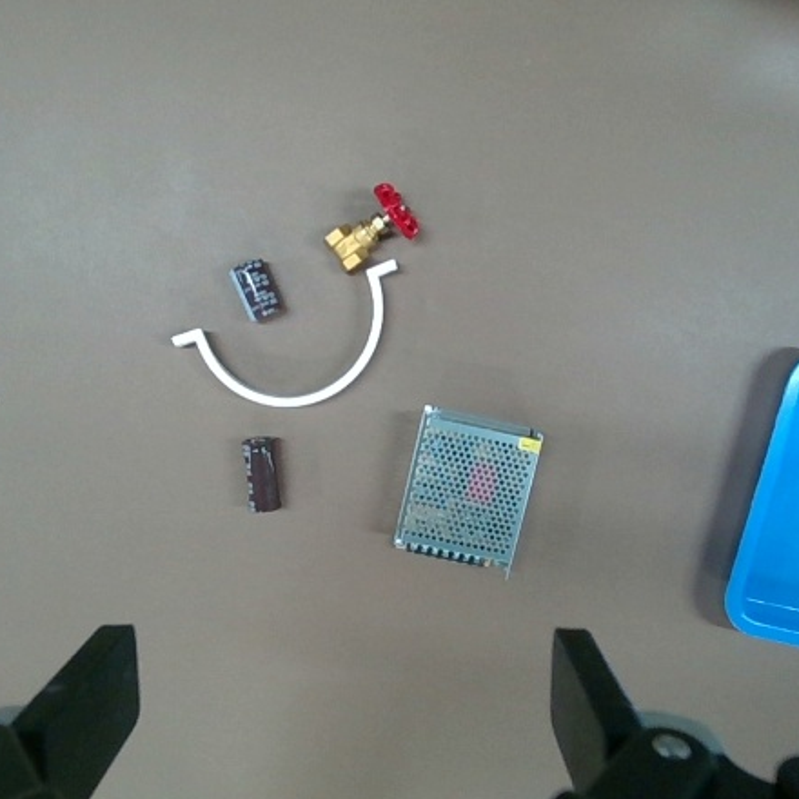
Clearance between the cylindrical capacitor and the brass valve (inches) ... 6 inches
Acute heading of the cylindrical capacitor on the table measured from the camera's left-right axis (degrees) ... 86°
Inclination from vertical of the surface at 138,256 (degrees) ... 90°
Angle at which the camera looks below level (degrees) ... 83°
